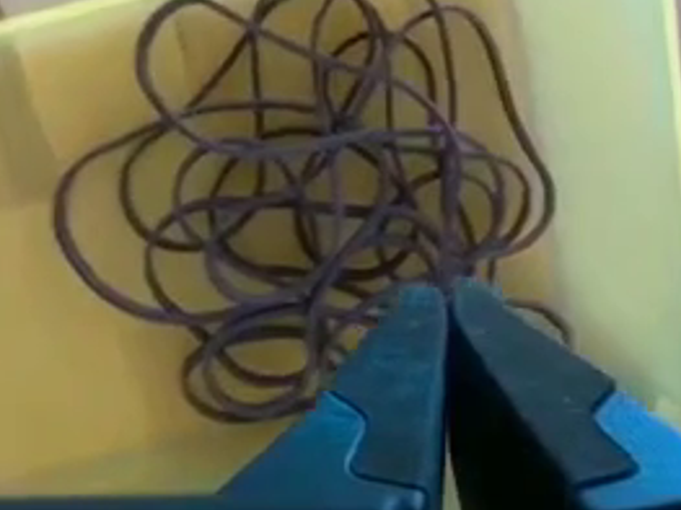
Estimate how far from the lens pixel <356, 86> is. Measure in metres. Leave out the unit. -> 0.194
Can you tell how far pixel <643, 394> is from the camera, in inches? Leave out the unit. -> 7.4
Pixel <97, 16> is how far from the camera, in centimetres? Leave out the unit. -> 18.4
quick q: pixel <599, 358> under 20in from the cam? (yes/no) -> yes
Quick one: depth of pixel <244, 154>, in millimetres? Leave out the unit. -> 192
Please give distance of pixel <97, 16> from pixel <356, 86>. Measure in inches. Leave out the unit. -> 2.4
